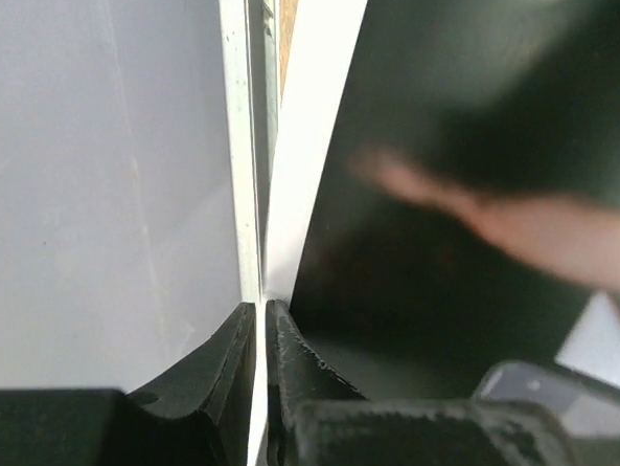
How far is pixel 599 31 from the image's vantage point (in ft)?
0.254

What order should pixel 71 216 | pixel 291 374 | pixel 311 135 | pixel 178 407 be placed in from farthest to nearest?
pixel 71 216 > pixel 311 135 > pixel 291 374 > pixel 178 407

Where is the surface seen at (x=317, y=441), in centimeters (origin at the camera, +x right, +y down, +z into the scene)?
(0.0, 1.5, 3.1)

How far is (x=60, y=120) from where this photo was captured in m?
0.124

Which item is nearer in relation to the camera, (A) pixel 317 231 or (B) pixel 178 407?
(B) pixel 178 407

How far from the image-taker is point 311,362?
3.58 inches

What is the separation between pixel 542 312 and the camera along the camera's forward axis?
102 millimetres

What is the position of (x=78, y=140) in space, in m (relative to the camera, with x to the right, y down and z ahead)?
(-0.069, -0.027, 0.130)

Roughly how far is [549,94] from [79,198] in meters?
0.127

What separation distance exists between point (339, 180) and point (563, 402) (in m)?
0.075

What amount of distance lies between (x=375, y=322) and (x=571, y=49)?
3.10 inches

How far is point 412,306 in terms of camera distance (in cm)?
11.9

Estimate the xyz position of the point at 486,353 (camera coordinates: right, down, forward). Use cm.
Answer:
(4.4, 3.0, 11.4)

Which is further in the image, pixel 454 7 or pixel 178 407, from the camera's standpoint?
pixel 454 7

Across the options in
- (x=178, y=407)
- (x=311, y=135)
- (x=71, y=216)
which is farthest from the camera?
(x=71, y=216)

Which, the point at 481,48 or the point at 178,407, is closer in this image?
the point at 178,407

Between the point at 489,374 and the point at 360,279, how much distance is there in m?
0.040

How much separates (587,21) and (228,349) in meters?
0.091

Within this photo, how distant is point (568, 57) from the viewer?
8.1cm

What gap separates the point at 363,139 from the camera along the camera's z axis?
4.18 inches

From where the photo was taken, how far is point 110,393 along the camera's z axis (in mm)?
33

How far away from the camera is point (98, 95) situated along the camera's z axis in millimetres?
133

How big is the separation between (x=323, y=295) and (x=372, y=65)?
6.5 cm
